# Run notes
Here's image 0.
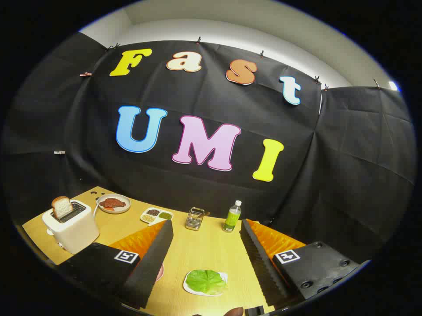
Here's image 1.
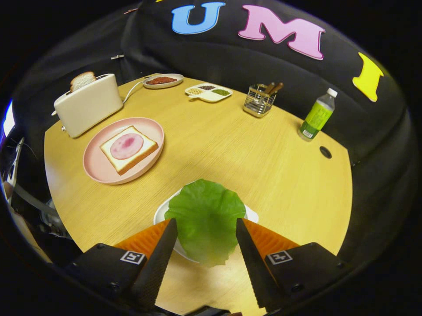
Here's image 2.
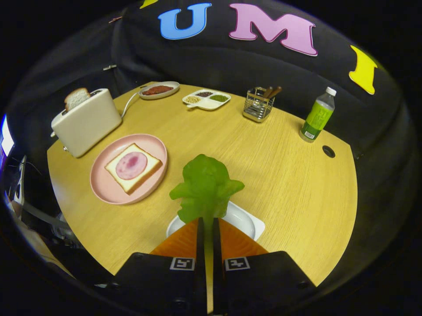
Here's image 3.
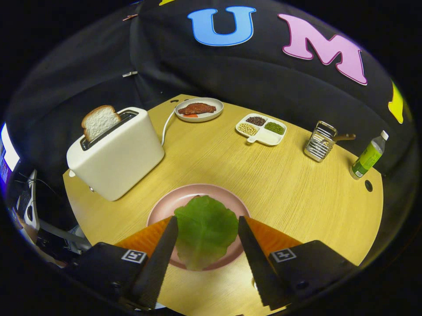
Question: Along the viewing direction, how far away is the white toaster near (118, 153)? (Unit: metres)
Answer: 0.254 metres

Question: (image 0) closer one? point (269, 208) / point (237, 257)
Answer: Point (237, 257)

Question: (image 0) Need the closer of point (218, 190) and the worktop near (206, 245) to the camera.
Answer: The worktop near (206, 245)

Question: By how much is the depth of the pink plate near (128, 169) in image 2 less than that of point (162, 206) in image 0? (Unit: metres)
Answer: 0.566 metres

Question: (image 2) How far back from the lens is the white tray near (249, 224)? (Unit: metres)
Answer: 0.222 metres

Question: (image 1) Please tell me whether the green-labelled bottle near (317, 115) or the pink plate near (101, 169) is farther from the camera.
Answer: The green-labelled bottle

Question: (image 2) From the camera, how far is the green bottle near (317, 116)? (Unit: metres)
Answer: 0.305 metres

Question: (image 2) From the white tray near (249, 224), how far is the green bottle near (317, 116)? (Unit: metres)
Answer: 0.363 metres

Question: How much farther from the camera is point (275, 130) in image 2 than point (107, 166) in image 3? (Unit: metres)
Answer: 0.172 metres

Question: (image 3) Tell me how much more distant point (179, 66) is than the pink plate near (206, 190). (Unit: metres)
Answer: 0.330 metres

